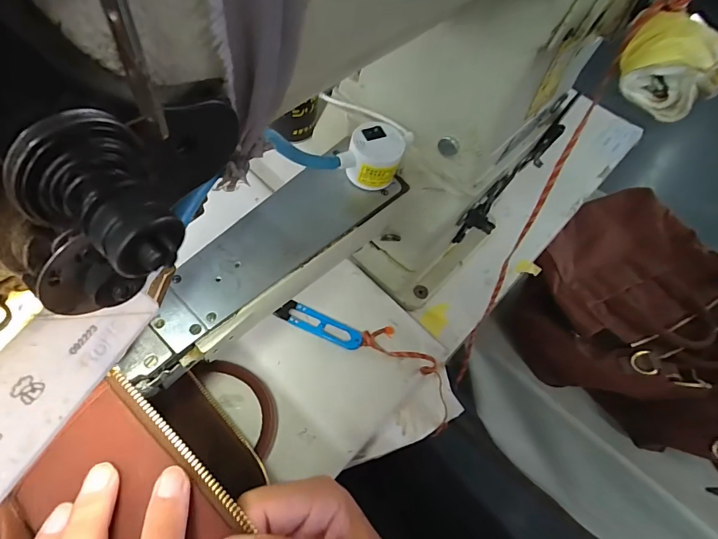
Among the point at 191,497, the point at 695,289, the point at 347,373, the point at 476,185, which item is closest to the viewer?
the point at 191,497

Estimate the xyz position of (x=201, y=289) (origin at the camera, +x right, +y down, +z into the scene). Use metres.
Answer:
(-0.095, 0.012, 0.233)

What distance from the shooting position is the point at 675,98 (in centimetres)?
19.7

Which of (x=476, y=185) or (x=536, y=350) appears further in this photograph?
(x=536, y=350)

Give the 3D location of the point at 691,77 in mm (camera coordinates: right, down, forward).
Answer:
(141, -82, 187)

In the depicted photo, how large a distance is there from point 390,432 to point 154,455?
233 mm

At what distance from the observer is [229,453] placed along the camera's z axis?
0.307 metres

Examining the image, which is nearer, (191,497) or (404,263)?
(191,497)

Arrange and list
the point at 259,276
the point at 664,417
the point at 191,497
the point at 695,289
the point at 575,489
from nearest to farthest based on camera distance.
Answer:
the point at 191,497, the point at 259,276, the point at 664,417, the point at 695,289, the point at 575,489

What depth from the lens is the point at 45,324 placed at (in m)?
0.093

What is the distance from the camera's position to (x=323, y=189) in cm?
27.9

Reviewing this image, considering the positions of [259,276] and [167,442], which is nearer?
[167,442]

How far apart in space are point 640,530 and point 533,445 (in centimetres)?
18.9

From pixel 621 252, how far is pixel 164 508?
2.365 feet

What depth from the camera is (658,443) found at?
567 mm

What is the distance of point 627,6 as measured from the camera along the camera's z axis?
8.78 inches

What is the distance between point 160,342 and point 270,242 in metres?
0.089

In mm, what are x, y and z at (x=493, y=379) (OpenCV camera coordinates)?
(214, 179, 681)

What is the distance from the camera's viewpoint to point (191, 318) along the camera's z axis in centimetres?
22.2

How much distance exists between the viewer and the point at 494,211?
0.505 metres

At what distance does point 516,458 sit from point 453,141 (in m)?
0.721

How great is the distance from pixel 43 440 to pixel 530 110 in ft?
1.033

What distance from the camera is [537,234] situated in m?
0.511
